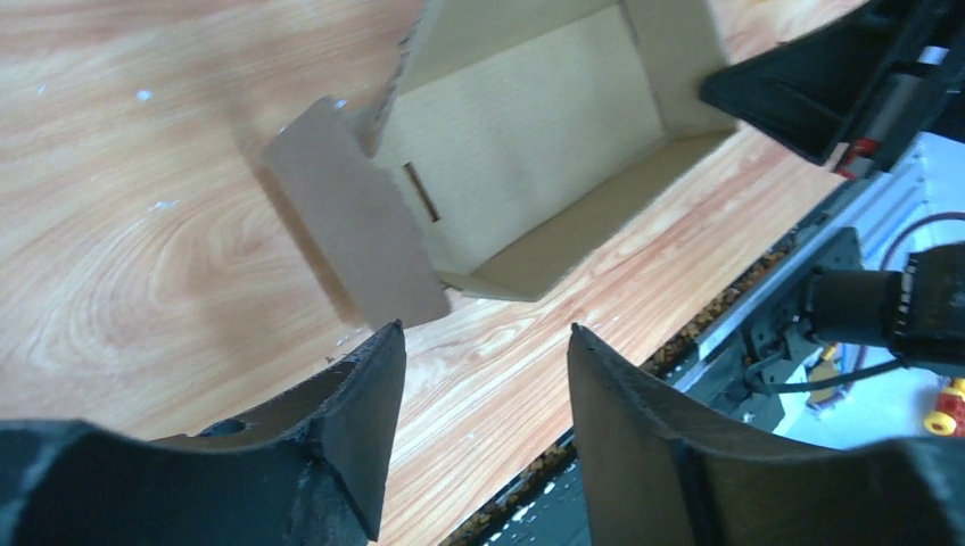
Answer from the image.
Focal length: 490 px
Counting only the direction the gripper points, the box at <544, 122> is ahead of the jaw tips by 16.0 cm.
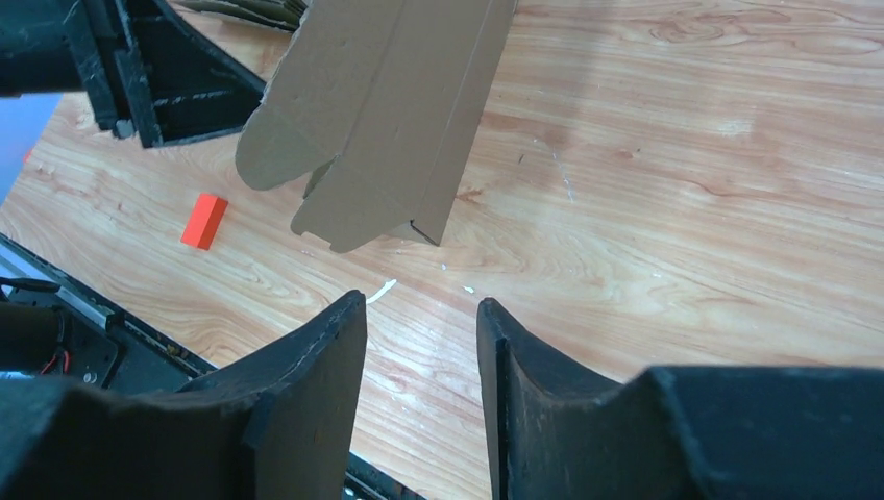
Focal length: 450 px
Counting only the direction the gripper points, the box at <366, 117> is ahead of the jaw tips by 11.2 cm.
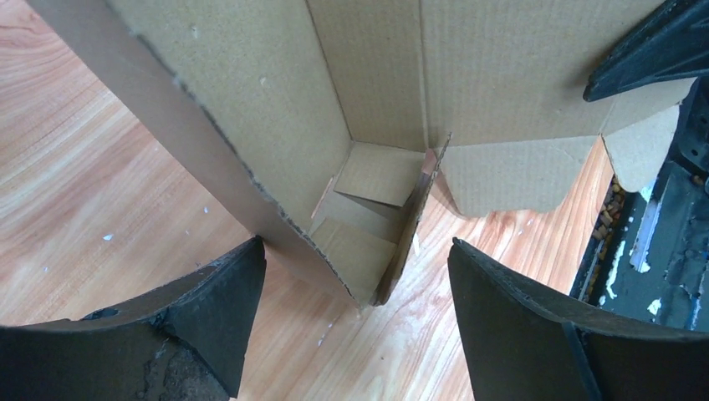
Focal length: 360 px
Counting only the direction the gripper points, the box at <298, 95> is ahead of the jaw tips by 5.9 cm.
